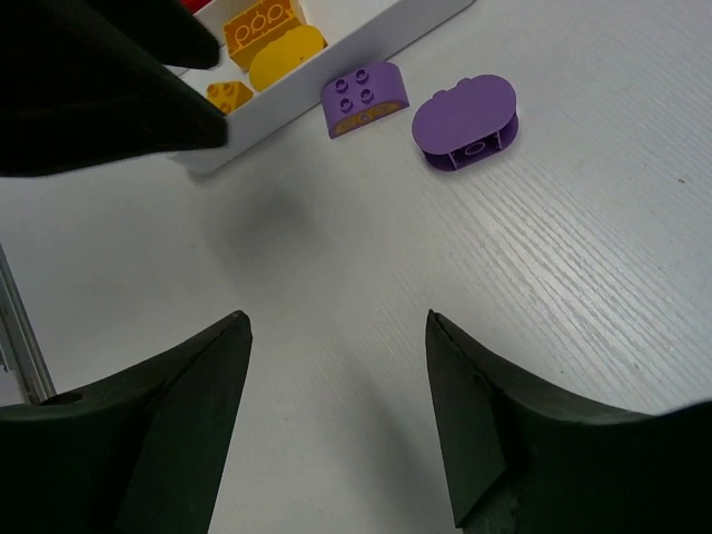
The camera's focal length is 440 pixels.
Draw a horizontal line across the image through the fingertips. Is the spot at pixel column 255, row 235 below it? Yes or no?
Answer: no
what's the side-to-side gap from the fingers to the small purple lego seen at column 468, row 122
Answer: right: 7.2 centimeters
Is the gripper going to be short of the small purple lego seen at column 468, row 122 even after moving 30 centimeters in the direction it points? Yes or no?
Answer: no
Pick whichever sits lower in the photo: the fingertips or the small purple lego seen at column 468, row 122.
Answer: the fingertips
